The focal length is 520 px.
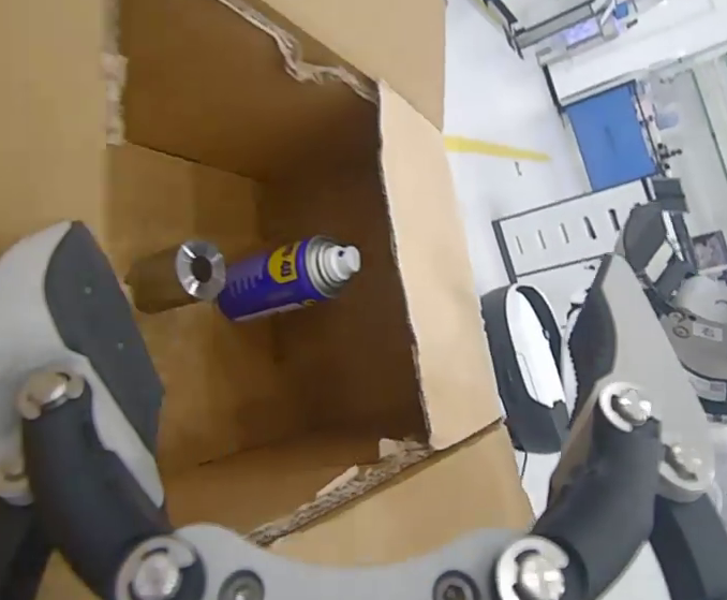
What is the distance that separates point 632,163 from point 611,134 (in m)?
0.504

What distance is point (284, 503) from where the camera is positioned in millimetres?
219

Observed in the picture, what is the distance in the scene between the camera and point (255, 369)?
1.320 feet

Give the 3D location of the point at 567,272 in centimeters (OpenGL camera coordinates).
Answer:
(119.4, 16.7, -302.3)

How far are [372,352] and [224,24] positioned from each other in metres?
0.249

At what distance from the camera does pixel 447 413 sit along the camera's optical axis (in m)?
0.316

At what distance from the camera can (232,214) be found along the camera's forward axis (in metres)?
0.411

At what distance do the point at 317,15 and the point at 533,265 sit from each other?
303.8cm

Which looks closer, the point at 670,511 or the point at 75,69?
the point at 670,511

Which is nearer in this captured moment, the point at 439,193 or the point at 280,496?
the point at 280,496

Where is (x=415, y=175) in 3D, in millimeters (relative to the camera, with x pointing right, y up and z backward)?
(37, 87, -351)

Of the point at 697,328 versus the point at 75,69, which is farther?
the point at 697,328

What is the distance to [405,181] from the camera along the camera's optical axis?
333mm

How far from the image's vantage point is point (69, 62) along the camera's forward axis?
14.3 centimetres

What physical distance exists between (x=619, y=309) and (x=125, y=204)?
1.034 feet

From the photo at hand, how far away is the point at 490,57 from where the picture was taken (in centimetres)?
435.3

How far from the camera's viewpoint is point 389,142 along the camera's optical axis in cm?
32.4

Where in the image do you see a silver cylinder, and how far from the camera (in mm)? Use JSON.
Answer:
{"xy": [181, 277], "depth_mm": 296}

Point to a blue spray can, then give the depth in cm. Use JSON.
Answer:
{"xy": [272, 282], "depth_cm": 34.3}
